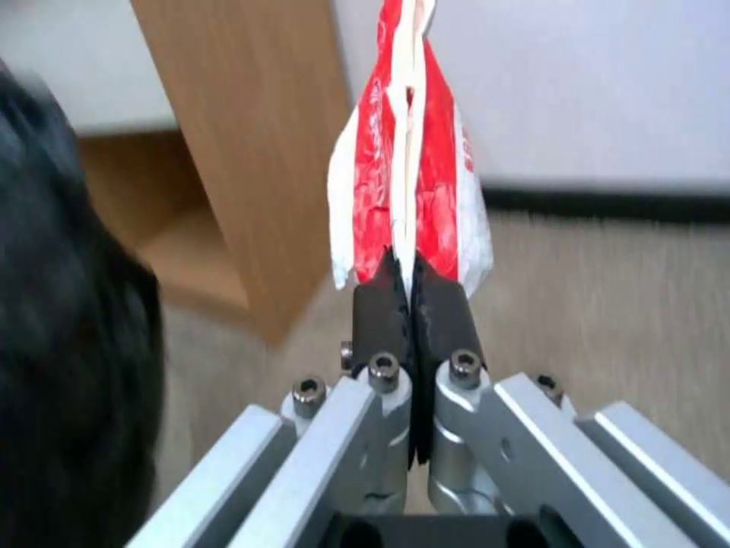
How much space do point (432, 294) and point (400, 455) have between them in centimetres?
4.0

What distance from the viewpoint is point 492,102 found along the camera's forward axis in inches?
22.21

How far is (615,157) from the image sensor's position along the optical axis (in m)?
0.52

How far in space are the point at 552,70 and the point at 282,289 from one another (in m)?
0.45

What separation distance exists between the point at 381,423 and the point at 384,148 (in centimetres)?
8.6

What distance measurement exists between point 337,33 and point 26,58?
443 mm

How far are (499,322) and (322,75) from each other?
40.2 centimetres

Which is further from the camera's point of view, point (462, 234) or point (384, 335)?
point (462, 234)

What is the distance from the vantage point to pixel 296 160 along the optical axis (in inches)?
22.73

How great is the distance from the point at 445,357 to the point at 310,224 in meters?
0.54

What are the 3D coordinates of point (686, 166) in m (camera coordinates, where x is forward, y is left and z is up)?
(0.482, -0.420, 0.110)

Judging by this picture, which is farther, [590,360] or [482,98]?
[482,98]

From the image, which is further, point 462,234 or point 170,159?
point 170,159

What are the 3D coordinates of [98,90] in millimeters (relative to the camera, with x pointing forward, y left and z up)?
(469, 339, 179)

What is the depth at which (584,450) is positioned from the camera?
0.216ft

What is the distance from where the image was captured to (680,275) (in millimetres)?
473

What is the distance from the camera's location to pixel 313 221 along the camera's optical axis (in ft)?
2.04

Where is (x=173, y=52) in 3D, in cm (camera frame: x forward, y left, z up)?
(40.5, 21.0, 18.6)

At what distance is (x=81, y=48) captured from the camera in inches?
17.22

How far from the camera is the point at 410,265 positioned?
0.13 metres

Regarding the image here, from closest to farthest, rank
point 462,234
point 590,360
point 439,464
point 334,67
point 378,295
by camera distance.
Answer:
point 439,464 < point 378,295 < point 462,234 < point 590,360 < point 334,67

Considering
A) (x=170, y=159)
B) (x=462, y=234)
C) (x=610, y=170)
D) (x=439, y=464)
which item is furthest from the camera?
(x=170, y=159)

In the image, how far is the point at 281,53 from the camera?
1.748ft
